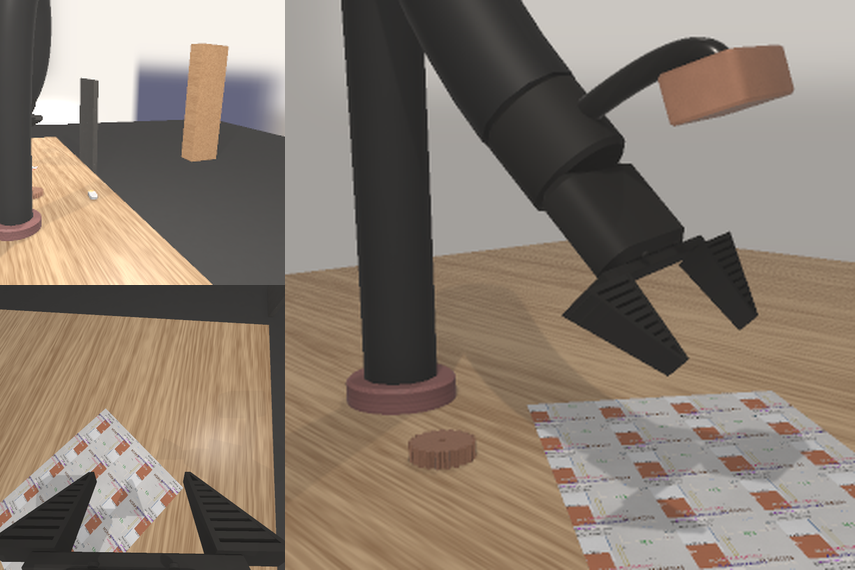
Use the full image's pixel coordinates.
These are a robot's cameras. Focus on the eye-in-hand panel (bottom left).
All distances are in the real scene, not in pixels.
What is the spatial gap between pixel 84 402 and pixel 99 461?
5.30 inches

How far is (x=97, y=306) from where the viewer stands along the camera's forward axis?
139.3cm

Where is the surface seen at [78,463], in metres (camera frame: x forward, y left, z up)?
(0.229, 0.122, -0.069)

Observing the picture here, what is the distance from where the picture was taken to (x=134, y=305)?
4.376ft

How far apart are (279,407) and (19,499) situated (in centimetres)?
143.3

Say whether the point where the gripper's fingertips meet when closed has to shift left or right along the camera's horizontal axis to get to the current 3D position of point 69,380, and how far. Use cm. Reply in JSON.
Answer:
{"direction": "left", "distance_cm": 17.1}

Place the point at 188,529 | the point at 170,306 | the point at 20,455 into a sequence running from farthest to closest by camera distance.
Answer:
the point at 170,306 → the point at 20,455 → the point at 188,529

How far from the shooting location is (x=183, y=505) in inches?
7.67

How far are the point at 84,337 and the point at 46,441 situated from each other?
0.28 meters

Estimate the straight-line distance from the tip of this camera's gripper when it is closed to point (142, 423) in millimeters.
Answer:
145

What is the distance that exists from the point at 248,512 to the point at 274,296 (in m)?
1.90

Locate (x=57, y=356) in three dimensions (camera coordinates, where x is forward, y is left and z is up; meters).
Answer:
(0.309, 0.219, 0.183)

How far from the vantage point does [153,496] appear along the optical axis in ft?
0.66

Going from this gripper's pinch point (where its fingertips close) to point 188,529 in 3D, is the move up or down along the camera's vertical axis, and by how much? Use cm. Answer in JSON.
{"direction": "down", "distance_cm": 11.5}

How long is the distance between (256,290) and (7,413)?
7.234ft

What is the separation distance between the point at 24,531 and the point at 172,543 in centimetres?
20.1

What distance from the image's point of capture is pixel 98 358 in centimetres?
29.3

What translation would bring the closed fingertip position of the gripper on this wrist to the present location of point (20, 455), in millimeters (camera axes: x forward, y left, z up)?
(143, 246, -14)

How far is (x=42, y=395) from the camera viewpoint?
281 millimetres

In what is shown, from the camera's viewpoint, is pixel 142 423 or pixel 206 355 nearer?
pixel 142 423

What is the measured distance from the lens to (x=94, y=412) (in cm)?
25.6

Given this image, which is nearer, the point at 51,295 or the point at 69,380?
the point at 69,380

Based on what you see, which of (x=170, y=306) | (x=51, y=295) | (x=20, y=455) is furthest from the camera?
(x=51, y=295)

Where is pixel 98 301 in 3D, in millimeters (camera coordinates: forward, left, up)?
(1410, 508, 1465)

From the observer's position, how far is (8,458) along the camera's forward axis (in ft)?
0.81

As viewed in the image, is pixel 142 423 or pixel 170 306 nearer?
pixel 142 423

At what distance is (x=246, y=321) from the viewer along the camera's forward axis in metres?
1.13
